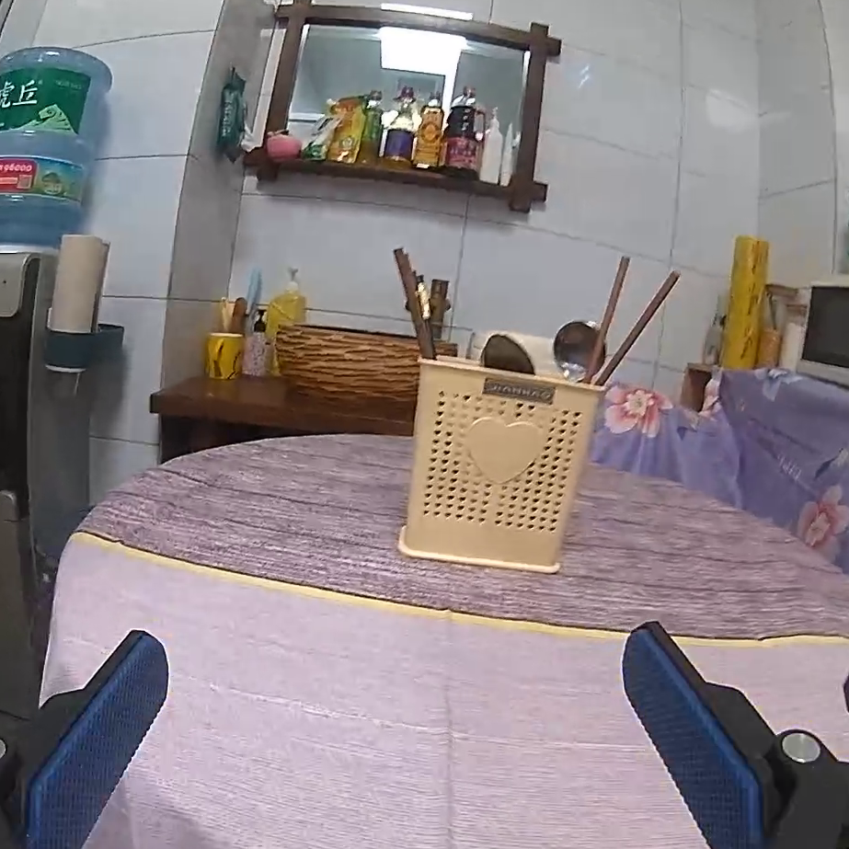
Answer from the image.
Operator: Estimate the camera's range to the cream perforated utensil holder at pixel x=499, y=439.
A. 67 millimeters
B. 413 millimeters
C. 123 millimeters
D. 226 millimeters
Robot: B
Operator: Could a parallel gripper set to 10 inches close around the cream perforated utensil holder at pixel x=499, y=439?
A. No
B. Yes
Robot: B
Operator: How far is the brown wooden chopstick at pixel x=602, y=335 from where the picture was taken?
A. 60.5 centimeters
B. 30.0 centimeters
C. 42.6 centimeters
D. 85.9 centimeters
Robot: C
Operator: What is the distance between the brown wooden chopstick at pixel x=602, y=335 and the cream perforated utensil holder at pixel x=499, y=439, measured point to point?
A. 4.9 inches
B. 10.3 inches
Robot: A
